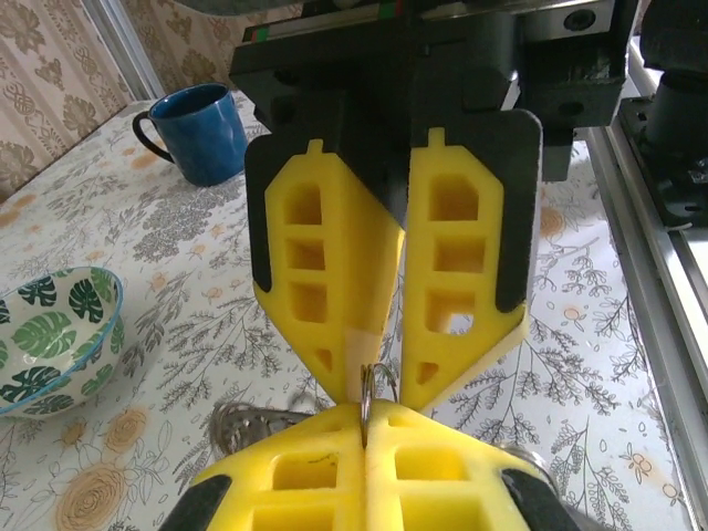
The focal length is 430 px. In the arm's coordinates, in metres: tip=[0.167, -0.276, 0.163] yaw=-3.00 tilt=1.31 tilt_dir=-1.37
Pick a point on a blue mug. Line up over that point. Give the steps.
Blue mug: at (197, 124)
Where the gripper would land: below the image
Error right in the image ≈ -0.181 m
Error up in the image ≈ 0.373 m
Image right, in the arm's axes = (cos(yaw), sin(yaw)) = (cos(-3.00), sin(-3.00)) = (-0.990, -0.141)
Image up, in the arm's axes = (-sin(yaw), cos(yaw)) = (0.141, -0.990)
Move = error right × image right + error up × image up = -0.181 × (-0.990, -0.141) + 0.373 × (0.141, -0.990) = (0.232, -0.344) m
Goal = tip + move = (0.167, -0.276) + (0.232, -0.344) = (0.399, -0.620) m
Distance to move = √(0.232² + (-0.344)²) = 0.415 m
Lined up before moving (within 0.02 m)? 0.415 ≥ 0.02, so no
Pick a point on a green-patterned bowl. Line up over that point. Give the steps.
Green-patterned bowl: at (62, 336)
Where the gripper would land: below the image
Error right in the image ≈ -0.262 m
Error up in the image ≈ 0.165 m
Image right, in the arm's axes = (cos(yaw), sin(yaw)) = (cos(-3.00), sin(-3.00)) = (-0.990, -0.141)
Image up, in the arm's axes = (-sin(yaw), cos(yaw)) = (0.141, -0.990)
Move = error right × image right + error up × image up = -0.262 × (-0.990, -0.141) + 0.165 × (0.141, -0.990) = (0.283, -0.126) m
Goal = tip + move = (0.167, -0.276) + (0.283, -0.126) = (0.450, -0.402) m
Distance to move = √(0.283² + (-0.126)²) = 0.310 m
Lined up before moving (within 0.02 m)? 0.310 ≥ 0.02, so no
